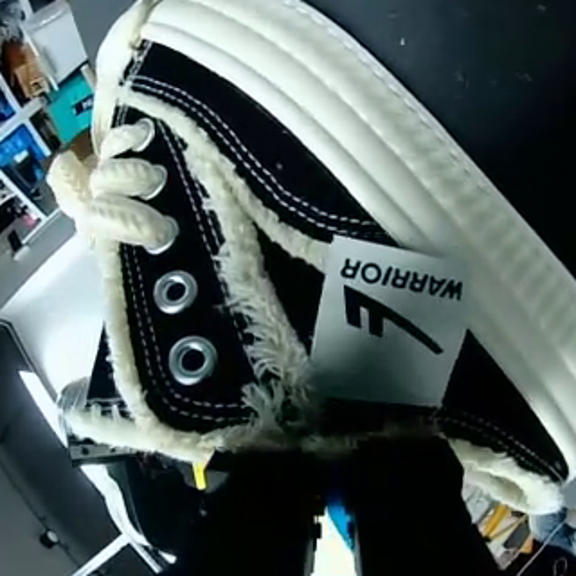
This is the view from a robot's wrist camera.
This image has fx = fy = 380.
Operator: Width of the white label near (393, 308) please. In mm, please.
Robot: 32 mm
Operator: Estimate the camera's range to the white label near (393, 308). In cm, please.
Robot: 8.0 cm
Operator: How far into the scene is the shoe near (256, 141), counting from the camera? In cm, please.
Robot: 9.2 cm
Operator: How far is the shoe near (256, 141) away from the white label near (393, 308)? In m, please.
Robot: 0.054 m
